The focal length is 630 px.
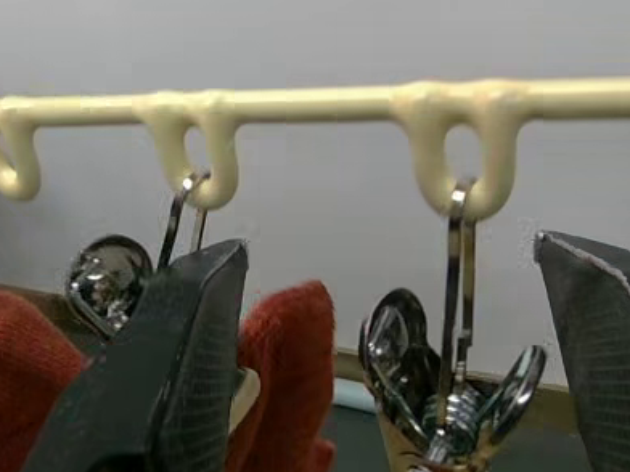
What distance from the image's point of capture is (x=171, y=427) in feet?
0.219

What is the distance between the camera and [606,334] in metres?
0.081

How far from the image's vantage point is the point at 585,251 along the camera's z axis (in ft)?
0.293

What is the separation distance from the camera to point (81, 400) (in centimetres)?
6.8

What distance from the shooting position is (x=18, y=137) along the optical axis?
0.511ft

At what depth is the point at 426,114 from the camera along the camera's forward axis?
0.400 feet

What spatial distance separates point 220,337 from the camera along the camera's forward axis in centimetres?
8.7
